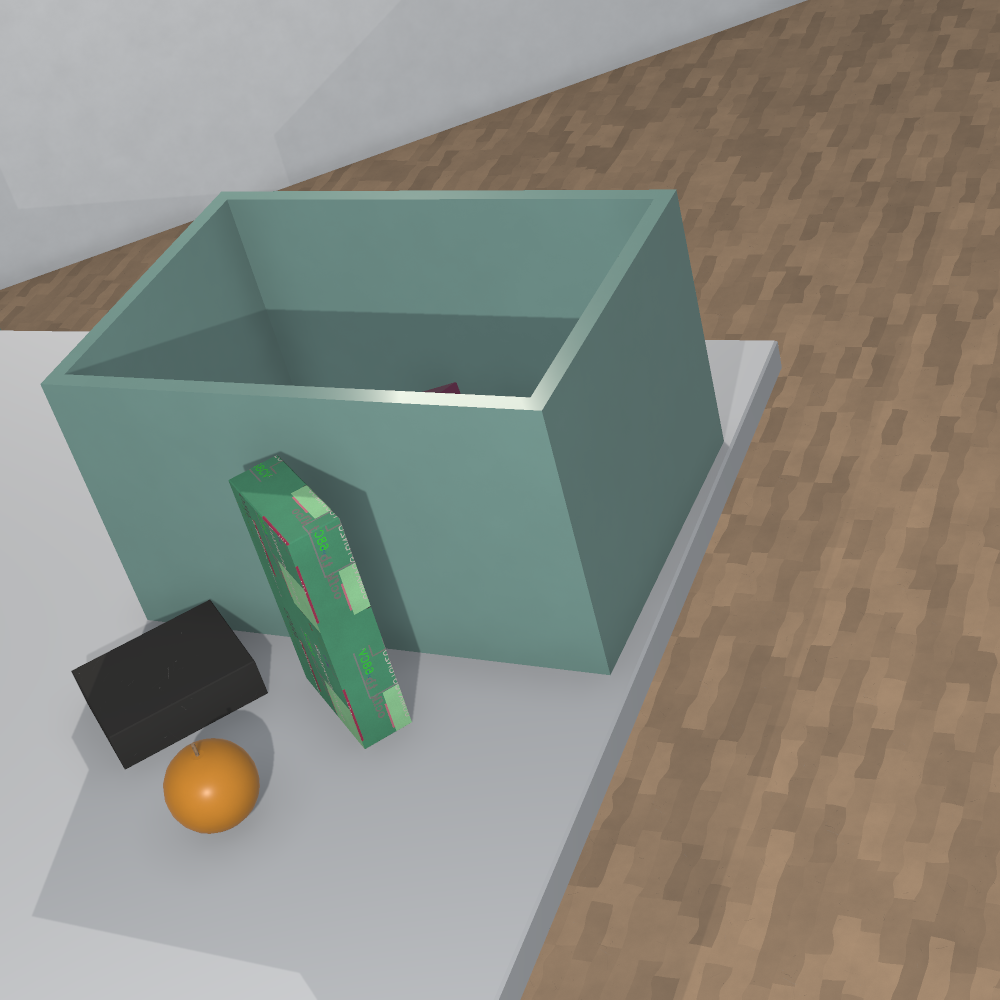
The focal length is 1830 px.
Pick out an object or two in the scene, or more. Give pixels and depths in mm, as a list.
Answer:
- box (321, 599): 1151 mm

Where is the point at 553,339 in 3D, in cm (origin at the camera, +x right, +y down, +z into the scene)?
(4.1, -12.2, 139.1)

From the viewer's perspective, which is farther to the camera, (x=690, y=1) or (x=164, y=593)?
(x=690, y=1)

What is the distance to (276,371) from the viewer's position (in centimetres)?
150.8

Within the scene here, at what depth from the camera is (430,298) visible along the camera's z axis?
4.632 feet

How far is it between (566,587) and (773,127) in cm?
239.4

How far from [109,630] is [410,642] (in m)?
0.256

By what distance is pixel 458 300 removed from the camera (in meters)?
1.402

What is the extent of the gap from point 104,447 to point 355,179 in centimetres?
243.5

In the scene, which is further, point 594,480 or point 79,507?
point 79,507

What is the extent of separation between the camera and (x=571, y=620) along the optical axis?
1.209 meters

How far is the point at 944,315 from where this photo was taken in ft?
9.212

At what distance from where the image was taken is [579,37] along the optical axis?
3.712 meters

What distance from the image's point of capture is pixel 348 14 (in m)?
3.537

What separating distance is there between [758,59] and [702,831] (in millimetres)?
2020

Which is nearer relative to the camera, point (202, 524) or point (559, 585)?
point (559, 585)

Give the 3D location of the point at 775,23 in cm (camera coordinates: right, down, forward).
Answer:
(56.7, -98.0, 377.2)

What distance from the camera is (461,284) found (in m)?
1.391
